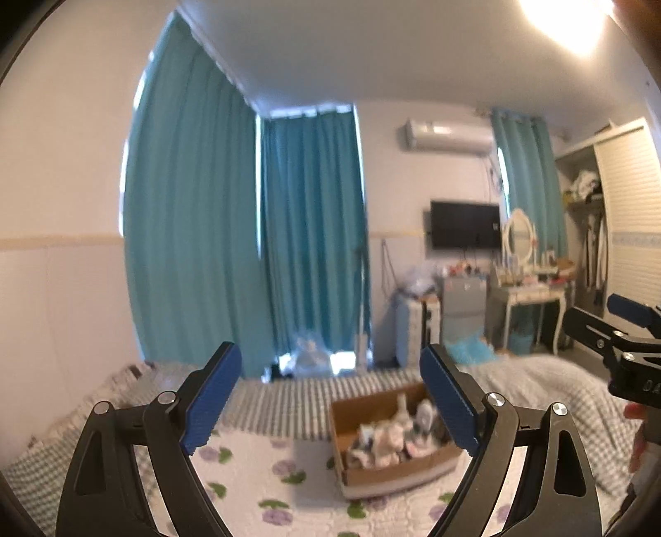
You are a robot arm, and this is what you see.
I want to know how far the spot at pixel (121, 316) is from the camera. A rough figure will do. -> 0.6 m
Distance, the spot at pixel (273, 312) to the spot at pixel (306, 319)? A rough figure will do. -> 0.3 m
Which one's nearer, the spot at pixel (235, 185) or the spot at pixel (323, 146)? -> the spot at pixel (235, 185)
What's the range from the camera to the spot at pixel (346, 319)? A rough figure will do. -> 2.2 m
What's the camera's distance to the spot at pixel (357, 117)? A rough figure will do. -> 2.0 m
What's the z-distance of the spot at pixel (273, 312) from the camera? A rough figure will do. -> 2.3 m
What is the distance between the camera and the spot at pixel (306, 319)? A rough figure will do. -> 2.3 m
